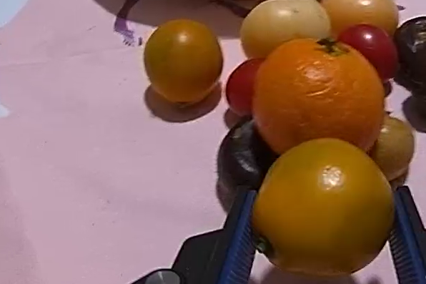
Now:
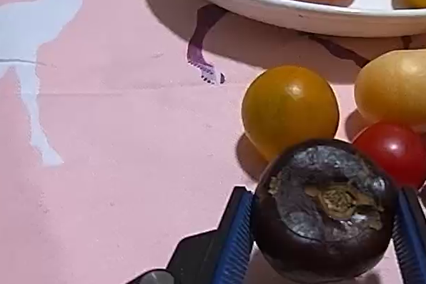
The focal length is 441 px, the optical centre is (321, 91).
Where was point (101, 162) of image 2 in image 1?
[39, 112]
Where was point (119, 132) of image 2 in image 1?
[54, 89]
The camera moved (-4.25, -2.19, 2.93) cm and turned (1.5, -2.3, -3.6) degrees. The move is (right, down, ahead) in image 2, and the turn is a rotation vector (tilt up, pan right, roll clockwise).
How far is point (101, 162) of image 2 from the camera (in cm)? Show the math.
Match in image 1: (39, 112)
Lens distortion: too large to triangulate
Depth ≈ 15.9 cm
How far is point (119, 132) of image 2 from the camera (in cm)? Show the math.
Match in image 1: (54, 89)
Lens distortion: too large to triangulate
Depth ≈ 17.3 cm
